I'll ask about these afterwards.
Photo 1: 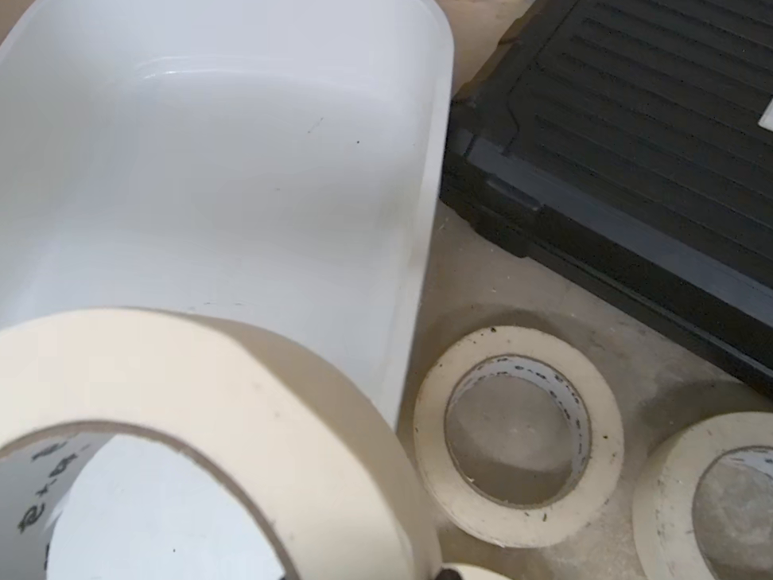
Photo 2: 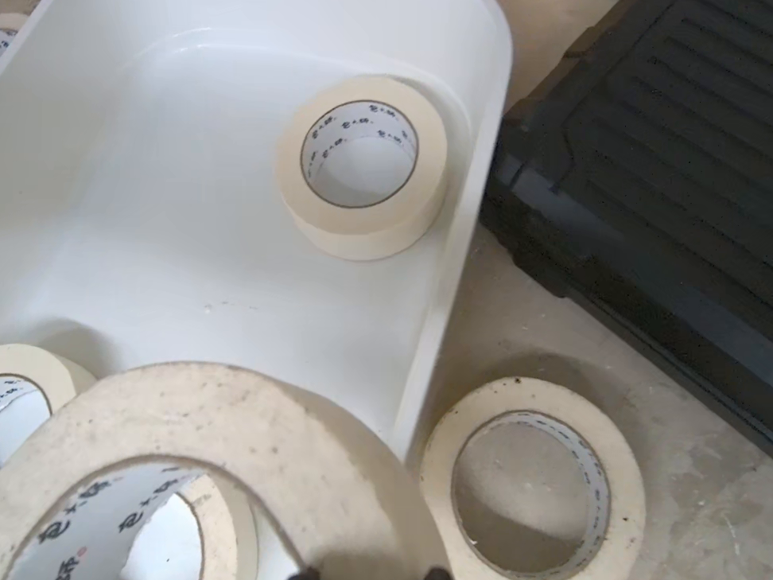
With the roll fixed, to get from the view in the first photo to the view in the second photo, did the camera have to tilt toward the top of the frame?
No

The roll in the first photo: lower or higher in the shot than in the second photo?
Lower

